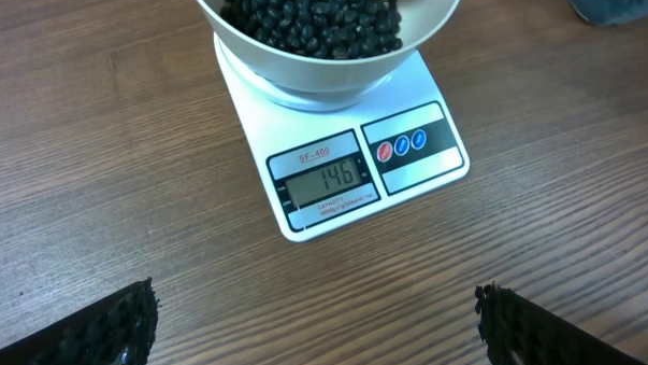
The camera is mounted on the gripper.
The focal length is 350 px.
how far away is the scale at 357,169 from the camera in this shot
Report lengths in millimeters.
It's 250 millimeters away.
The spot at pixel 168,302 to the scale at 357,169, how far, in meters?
~0.156 meters
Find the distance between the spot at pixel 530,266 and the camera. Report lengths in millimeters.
265 millimeters, roughly.
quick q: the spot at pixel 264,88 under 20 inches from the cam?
Yep
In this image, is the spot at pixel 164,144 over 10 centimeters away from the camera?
Yep
